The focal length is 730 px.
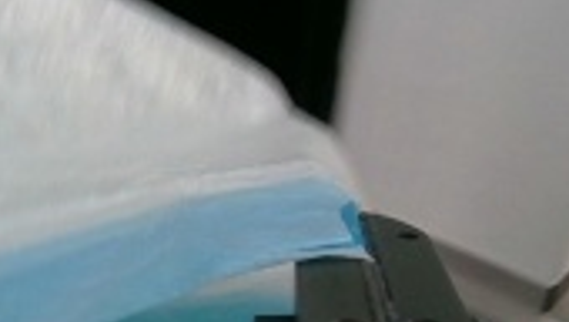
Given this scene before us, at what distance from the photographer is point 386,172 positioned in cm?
197.2

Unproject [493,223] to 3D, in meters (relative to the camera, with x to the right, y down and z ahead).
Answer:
(0.534, 0.159, 1.845)

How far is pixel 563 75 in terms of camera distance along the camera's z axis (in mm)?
1677

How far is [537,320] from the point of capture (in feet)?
5.761

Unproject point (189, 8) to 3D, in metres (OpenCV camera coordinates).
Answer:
(-0.206, -0.327, 1.621)

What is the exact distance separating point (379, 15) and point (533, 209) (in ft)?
2.024

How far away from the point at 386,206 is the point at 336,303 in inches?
76.19

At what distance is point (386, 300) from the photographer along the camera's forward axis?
0.286 ft

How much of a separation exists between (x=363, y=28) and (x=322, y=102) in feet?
0.733

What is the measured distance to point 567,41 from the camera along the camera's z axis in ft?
5.433

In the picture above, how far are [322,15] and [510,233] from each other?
71.8 centimetres

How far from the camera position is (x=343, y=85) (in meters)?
1.974

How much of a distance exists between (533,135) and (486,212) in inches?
9.11

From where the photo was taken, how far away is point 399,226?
116 mm

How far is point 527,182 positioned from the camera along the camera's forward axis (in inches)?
69.80

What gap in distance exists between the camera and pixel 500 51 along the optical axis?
173.6cm

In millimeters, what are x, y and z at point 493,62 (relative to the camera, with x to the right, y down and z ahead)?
(497, -231, 1750)
